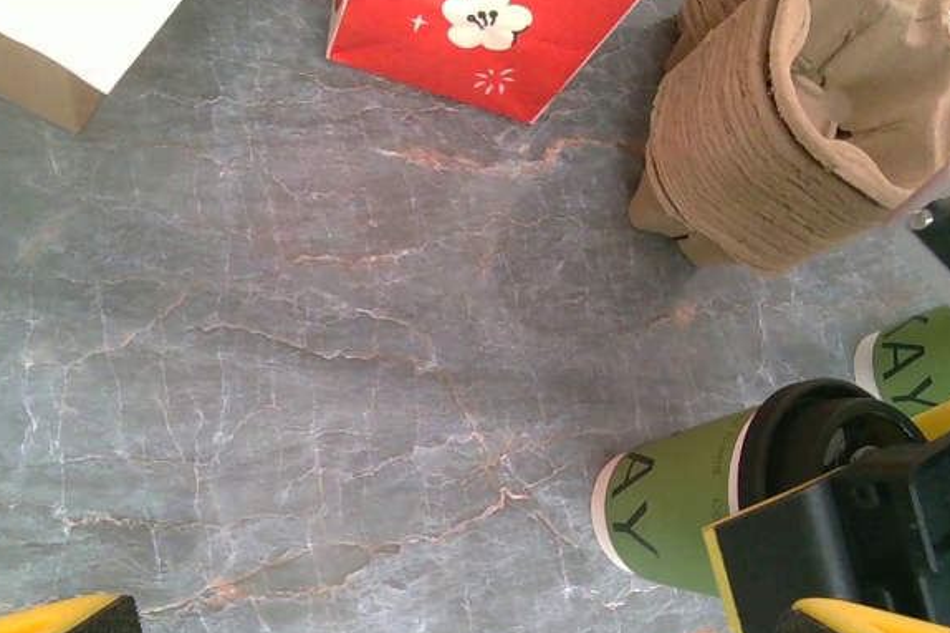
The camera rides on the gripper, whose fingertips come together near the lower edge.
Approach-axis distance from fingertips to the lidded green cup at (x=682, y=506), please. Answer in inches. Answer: Roughly 5.4 inches.
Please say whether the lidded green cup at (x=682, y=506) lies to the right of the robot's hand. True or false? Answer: true
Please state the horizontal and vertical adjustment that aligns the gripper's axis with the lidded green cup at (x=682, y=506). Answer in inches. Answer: Right by 3.4 inches and down by 3.1 inches.
